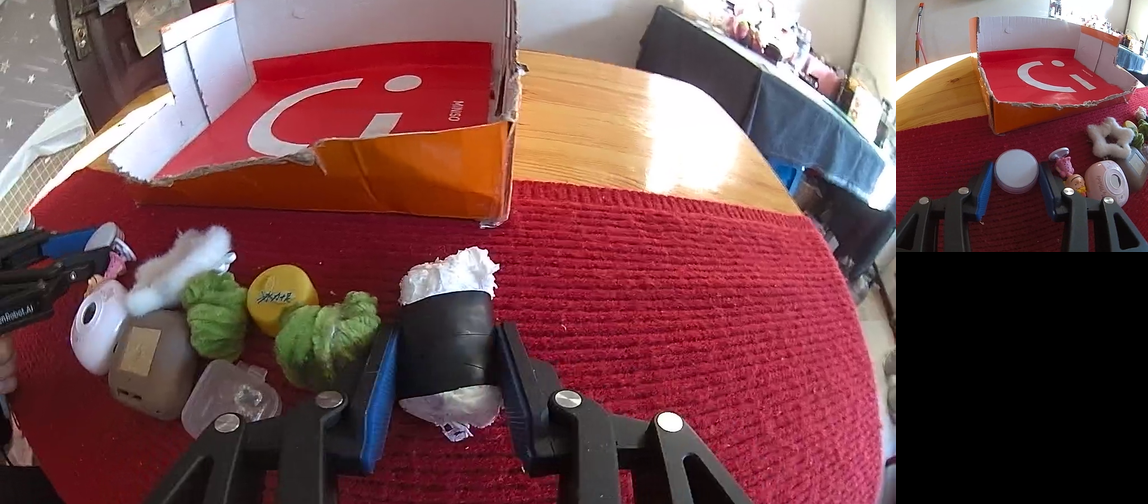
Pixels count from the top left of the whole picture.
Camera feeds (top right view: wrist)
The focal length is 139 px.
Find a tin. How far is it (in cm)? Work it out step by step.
Location: (1016, 170)
Endpoints: (1016, 149), (1016, 194)
Apparent size = 194 - 149 = 45 px
Actual size ≈ 4.0 cm
Distance from the camera = focal length · actual size / apparent size = 139 · 4.0 / 45 = 12.4 cm
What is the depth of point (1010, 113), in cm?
12.7
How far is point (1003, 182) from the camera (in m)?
0.109
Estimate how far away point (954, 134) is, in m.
0.151
